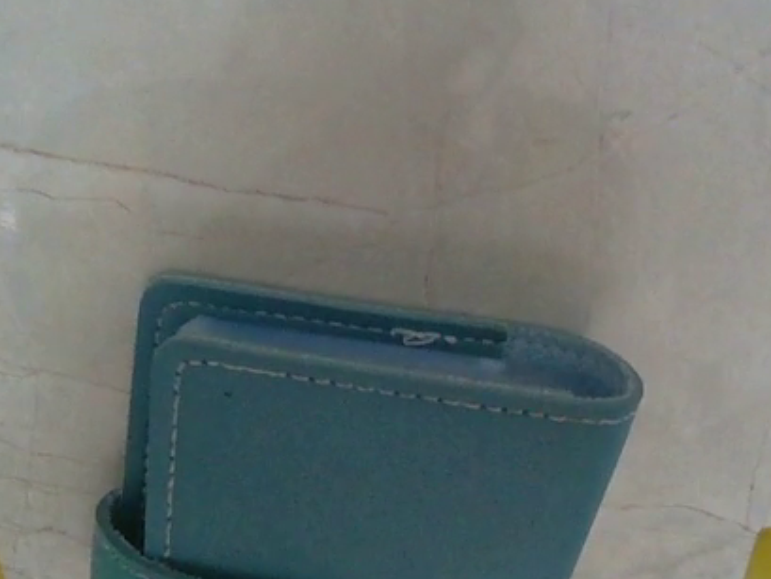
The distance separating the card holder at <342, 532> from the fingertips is 2 centimetres.
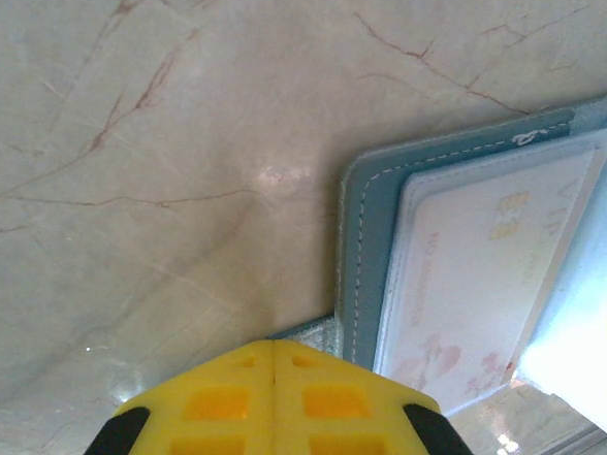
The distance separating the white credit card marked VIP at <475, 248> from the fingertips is 5 centimetres.
